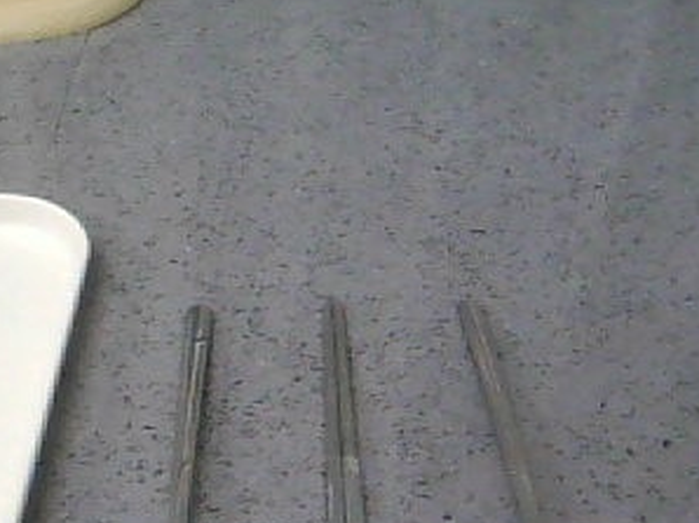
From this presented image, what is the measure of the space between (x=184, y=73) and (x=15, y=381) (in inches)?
8.10

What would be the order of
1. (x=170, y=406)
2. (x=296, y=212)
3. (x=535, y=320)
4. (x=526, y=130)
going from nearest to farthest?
(x=170, y=406), (x=535, y=320), (x=296, y=212), (x=526, y=130)

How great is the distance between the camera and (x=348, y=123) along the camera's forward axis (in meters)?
0.512

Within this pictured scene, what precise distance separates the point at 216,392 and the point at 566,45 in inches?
11.45

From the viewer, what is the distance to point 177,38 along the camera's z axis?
0.561m

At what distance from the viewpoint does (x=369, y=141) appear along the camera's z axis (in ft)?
1.643

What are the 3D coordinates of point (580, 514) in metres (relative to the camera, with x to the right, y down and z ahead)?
(0.070, 0.077, 0.350)

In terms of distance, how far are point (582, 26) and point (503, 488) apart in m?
0.312

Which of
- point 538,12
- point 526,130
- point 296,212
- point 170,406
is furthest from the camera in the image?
point 538,12

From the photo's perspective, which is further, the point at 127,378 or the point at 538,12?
the point at 538,12

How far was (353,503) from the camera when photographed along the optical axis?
344mm

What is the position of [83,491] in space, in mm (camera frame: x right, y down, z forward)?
(-80, 69, 346)

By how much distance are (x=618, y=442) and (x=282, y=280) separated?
0.437 ft

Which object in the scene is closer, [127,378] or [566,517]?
[566,517]

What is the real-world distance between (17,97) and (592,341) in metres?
0.273

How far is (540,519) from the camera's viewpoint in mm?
341

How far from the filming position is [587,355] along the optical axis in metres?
0.404

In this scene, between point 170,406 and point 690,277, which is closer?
point 170,406

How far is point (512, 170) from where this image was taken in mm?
491

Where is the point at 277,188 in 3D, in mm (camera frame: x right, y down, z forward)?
(-29, -30, 471)

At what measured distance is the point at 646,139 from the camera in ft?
1.687

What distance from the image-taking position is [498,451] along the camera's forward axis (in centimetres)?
36.8

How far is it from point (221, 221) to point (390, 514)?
0.152 m
